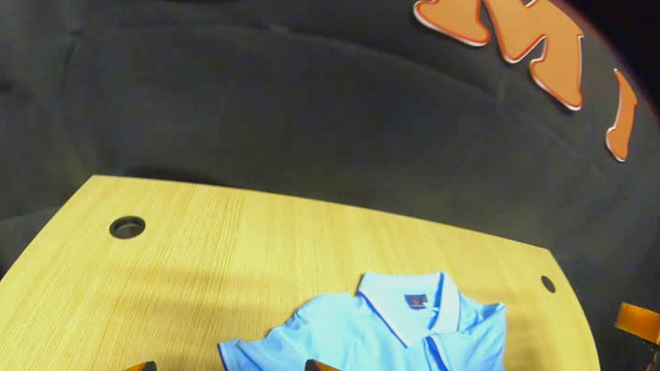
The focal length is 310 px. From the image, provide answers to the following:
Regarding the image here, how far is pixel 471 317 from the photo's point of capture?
1.286 ft

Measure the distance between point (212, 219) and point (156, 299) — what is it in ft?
0.645

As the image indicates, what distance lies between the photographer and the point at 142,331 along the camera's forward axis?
0.238m

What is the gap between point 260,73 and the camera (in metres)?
0.430

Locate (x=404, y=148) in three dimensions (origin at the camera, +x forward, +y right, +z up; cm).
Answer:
(49.5, 12.6, 7.3)

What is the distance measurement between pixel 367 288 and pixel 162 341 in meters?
0.278

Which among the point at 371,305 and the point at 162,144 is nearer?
the point at 371,305

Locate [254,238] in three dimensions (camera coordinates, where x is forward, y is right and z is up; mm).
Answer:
(444, -116, -92)

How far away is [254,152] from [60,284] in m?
0.384

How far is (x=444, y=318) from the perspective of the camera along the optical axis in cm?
37.3

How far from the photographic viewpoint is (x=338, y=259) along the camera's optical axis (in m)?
0.452

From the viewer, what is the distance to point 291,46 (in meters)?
0.408

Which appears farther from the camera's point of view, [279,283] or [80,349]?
[279,283]

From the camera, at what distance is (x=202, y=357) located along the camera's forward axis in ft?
0.781

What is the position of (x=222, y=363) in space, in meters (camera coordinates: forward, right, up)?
(0.238, -0.098, -0.203)

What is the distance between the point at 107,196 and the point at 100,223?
0.304ft

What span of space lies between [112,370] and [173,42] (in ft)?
1.682

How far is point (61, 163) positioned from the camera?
0.393 m

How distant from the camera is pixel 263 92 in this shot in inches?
17.62

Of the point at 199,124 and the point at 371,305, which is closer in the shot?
the point at 371,305

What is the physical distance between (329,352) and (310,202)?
1.120 ft
